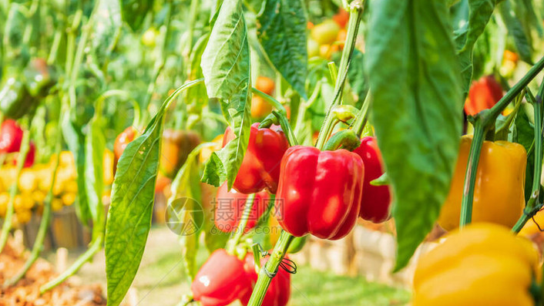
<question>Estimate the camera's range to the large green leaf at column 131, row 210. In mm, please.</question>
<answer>694 mm</answer>
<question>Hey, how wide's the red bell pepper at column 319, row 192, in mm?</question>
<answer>78 mm</answer>
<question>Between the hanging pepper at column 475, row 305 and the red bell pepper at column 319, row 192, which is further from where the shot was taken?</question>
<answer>the red bell pepper</answer>
